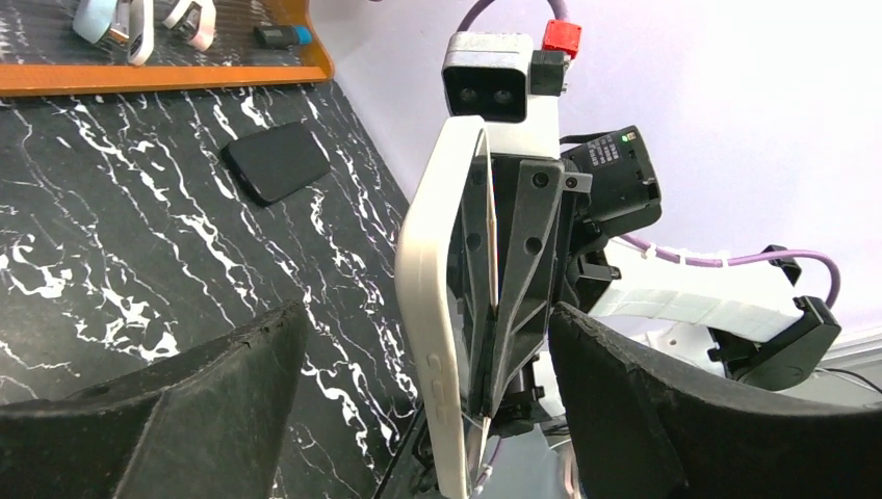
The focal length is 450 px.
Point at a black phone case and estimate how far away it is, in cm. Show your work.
Location: (277, 161)
Endpoints: (261, 132), (293, 192)
Span in pixels = √((293 − 261)² + (192 − 132)²) = 68 px
Physical span ≈ 7.7 cm
Depth = focal length × physical span ÷ span in pixels = 450 × 7.7 ÷ 68 = 51.0 cm
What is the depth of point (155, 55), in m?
0.432
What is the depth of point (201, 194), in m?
0.421
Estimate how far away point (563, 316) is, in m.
0.130
